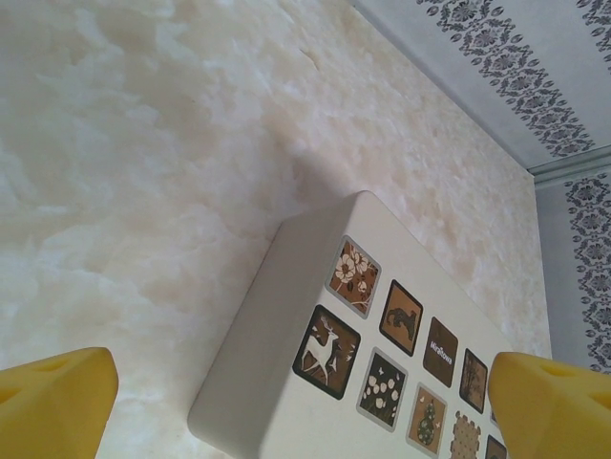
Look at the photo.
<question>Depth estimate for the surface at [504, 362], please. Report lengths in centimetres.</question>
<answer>8.8 centimetres</answer>
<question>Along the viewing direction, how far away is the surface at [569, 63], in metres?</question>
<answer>0.545 metres</answer>
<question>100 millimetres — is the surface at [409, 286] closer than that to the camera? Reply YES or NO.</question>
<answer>NO</answer>
